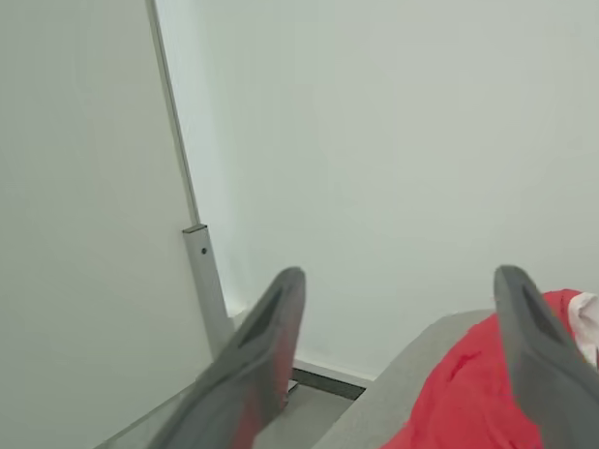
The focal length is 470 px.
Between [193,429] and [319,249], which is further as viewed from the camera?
[319,249]

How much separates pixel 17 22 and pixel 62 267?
1.153 ft

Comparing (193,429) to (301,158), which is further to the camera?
(301,158)

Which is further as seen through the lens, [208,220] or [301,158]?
[208,220]

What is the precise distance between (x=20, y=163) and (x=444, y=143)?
610mm

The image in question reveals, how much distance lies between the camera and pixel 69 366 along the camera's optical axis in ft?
2.669

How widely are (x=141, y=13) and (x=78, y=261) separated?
0.431 metres

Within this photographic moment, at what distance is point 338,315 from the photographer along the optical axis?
2.968ft

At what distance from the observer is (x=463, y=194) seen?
27.00 inches

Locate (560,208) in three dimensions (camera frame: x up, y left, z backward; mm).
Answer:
(25, -358, -597)

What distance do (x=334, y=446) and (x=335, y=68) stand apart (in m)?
0.596

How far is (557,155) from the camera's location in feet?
1.929

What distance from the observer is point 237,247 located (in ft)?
3.385

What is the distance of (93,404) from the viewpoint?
33.35 inches

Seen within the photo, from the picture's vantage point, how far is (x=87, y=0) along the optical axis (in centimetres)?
82.0

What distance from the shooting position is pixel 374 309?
843mm

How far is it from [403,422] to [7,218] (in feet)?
2.102

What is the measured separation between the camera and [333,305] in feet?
2.969

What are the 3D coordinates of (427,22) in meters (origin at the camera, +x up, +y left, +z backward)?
(0.287, -0.181, -0.668)

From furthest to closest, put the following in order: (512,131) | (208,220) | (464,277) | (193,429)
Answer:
(208,220) > (464,277) > (512,131) > (193,429)

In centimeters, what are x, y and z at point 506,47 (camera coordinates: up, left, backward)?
(23.7, -27.4, -60.3)

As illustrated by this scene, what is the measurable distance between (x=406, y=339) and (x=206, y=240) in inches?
17.12

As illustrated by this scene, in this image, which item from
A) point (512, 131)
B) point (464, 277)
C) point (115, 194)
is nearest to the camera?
point (512, 131)
